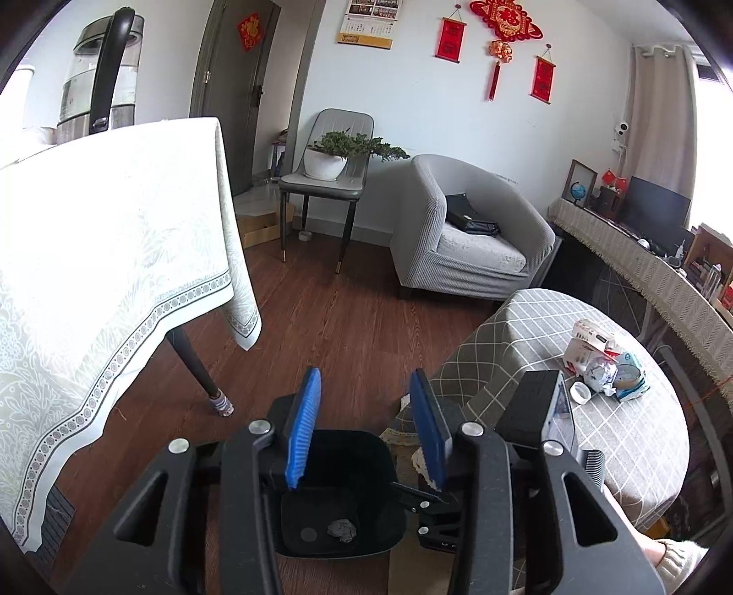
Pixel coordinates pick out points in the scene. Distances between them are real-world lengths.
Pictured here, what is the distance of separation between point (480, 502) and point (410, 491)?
7.06 inches

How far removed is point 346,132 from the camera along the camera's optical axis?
1.342m

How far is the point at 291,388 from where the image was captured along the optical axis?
2.692ft

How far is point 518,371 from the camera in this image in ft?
0.959

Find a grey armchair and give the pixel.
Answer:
[467,239]

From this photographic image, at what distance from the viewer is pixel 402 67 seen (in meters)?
1.186

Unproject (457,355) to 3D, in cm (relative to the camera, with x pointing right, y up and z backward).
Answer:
(16.6, -9.4, -47.9)

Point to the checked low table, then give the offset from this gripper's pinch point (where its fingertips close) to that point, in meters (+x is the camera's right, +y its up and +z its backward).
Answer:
[518,338], offset (0.209, -0.013, -0.209)

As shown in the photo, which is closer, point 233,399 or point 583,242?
point 233,399

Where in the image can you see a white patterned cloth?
(115, 256)

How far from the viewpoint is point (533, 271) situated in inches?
47.29

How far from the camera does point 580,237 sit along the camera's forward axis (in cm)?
123.3

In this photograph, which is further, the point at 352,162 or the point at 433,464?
the point at 352,162

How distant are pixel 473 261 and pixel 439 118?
91.9cm

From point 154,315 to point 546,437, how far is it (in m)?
0.418

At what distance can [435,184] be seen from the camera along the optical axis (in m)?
1.059

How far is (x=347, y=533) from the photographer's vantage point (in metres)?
0.467

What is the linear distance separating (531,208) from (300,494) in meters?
1.519

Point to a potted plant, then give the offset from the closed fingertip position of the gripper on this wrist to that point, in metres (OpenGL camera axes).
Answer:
(330,169), offset (-0.167, 0.698, -1.148)

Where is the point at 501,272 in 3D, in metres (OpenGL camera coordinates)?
(0.630, 0.144, -1.182)

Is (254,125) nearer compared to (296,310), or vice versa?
(296,310)
